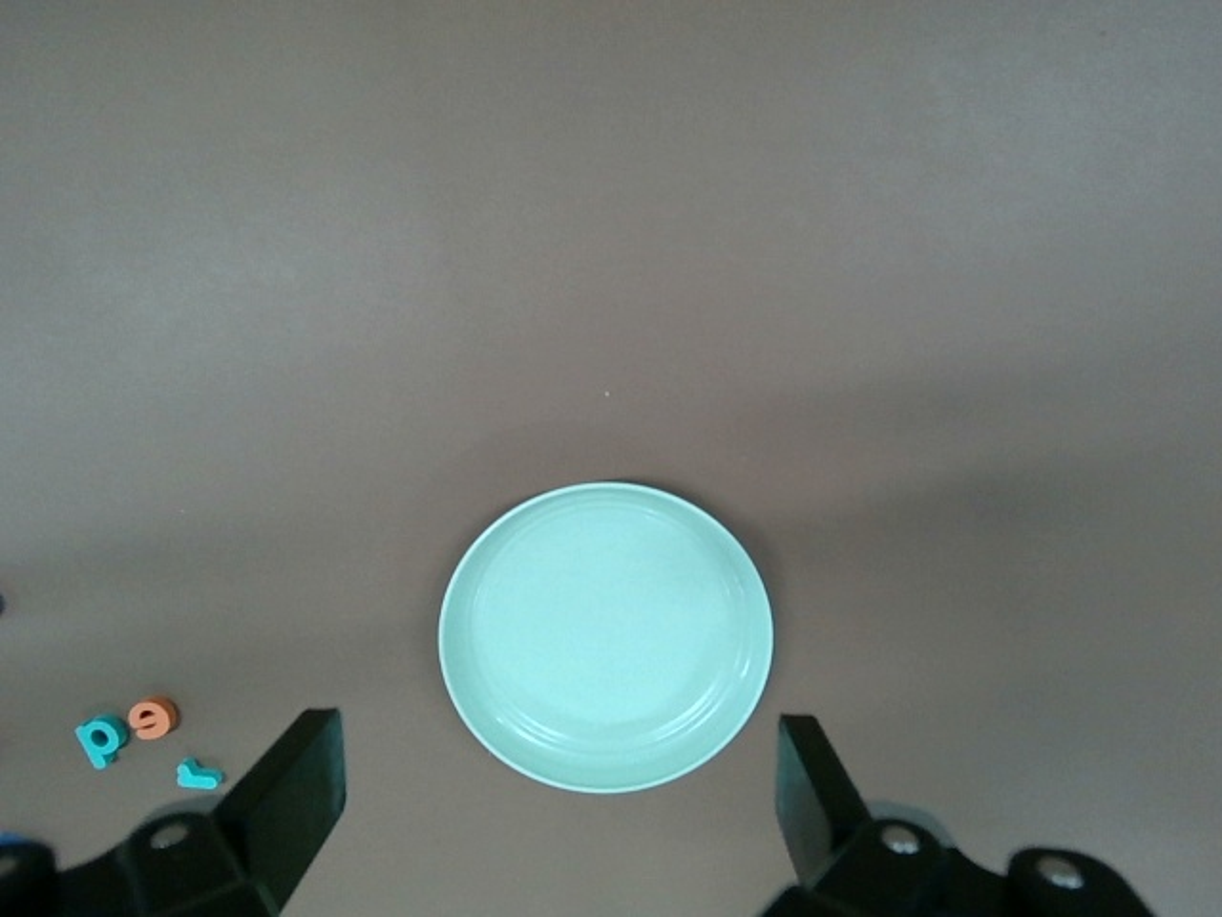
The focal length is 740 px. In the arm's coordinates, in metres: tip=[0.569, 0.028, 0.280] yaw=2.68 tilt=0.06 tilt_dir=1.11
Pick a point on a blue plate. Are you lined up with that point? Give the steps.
Blue plate: pixel (604, 639)
Where the gripper would land: (592, 485)
Offset right in the image ~ 0.006 m
Offset up in the image ~ -0.101 m
Image right, in the arm's axes = (cos(yaw), sin(yaw)) = (cos(2.68), sin(2.68)) = (-0.895, 0.445)
Image up, in the arm's axes = (-sin(yaw), cos(yaw)) = (-0.445, -0.895)
Move = offset right * image right + offset up * image up = 0.006 * (-0.895, 0.445) + (-0.101) * (-0.445, -0.895) = (0.040, 0.093) m
New position = tip + move = (0.569, 0.028) + (0.040, 0.093) = (0.609, 0.121) m
Length of the move = sqrt(0.040**2 + 0.093**2) = 0.101 m
Lined up (within 0.02 m)? 0.101 >= 0.02, so no
